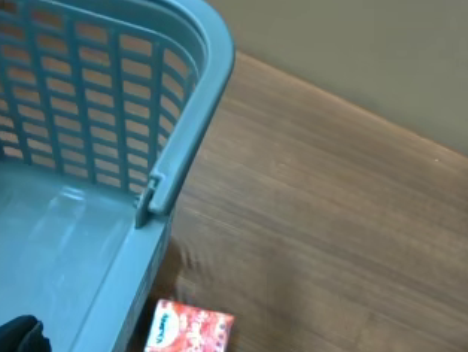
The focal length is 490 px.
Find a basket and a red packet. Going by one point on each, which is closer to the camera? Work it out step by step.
Basket: at (24, 66), depth ≈ 39.2 cm
Red packet: at (190, 333), depth ≈ 44.8 cm
Depths: 39.2 < 44.8
Closer to the camera: basket
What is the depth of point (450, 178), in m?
0.659
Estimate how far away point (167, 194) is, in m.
0.239
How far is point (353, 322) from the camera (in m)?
0.516
